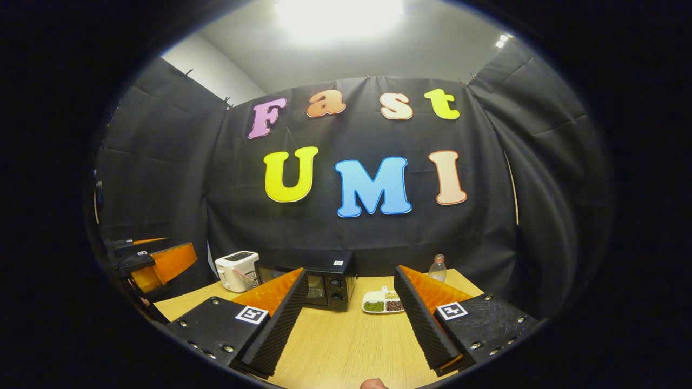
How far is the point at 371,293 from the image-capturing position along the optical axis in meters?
0.569

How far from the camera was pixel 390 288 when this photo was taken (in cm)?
60.9

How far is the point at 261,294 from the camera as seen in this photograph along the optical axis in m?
0.091

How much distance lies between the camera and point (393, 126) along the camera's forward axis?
806mm

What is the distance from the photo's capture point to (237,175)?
878 mm

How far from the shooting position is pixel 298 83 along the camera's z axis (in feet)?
6.674

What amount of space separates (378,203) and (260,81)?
9.273 feet

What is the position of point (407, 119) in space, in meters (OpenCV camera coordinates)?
(0.320, -0.477, 0.805)

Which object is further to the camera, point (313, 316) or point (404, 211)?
point (404, 211)

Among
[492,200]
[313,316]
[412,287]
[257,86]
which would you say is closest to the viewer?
[412,287]

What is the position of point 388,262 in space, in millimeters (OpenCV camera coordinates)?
(185, 333, 724)

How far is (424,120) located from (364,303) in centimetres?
101.0

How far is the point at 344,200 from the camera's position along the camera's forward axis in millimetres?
778

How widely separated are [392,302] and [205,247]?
1.055 meters

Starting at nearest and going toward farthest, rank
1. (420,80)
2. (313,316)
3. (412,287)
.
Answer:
1. (412,287)
2. (313,316)
3. (420,80)

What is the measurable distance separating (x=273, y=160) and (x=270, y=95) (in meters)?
0.669

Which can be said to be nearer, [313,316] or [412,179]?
[313,316]

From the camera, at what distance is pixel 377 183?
2.516 ft

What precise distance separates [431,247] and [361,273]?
1.157 feet

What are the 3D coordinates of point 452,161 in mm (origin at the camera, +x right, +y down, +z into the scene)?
(528, -209, 739)

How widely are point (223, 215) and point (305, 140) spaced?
70.8 cm

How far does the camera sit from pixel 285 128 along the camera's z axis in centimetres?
88.6

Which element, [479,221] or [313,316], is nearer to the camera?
[313,316]
